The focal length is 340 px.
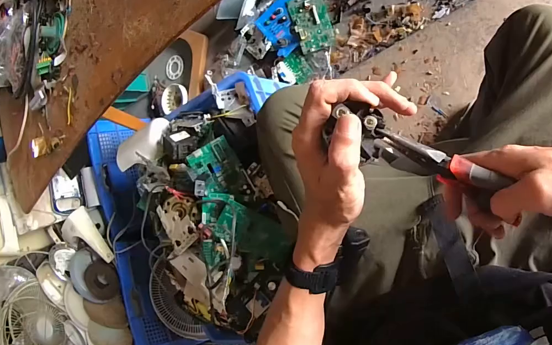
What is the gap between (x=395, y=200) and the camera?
429 millimetres

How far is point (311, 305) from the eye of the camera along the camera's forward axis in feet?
1.108

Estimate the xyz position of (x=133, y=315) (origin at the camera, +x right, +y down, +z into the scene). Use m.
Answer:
(-0.522, 0.500, 1.047)

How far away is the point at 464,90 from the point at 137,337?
130.8 centimetres

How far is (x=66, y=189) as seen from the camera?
1.104 metres

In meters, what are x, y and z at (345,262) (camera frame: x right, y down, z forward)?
(0.076, 0.104, 0.372)

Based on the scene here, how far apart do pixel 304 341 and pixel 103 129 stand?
1117 millimetres

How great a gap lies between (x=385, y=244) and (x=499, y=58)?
0.324 metres

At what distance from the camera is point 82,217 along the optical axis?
1.010 metres

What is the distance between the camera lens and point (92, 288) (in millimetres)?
1035

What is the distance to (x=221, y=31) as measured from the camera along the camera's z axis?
113.1 cm

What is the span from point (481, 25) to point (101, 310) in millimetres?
1540

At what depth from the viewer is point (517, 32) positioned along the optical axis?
35.8cm

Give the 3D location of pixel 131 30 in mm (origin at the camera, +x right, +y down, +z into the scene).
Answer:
(-185, -164, 363)

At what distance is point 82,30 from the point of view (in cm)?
41.4

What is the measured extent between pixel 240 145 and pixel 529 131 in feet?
1.758

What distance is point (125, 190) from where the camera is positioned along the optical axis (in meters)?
1.137
